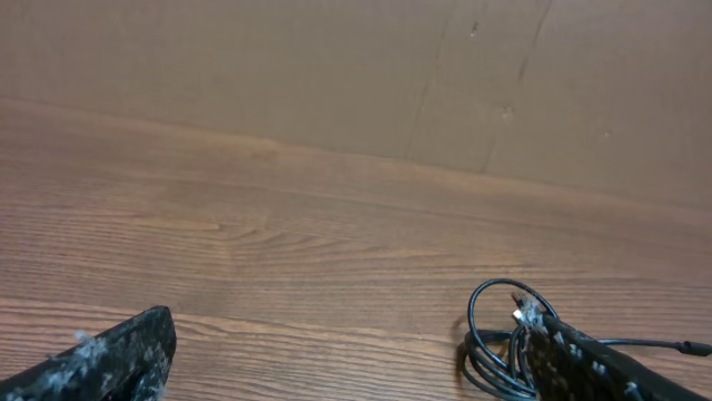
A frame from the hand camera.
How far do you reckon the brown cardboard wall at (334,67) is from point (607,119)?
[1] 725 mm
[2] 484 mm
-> 2
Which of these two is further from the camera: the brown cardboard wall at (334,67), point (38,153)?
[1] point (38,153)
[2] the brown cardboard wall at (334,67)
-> 2
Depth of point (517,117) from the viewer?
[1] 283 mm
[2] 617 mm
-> 2
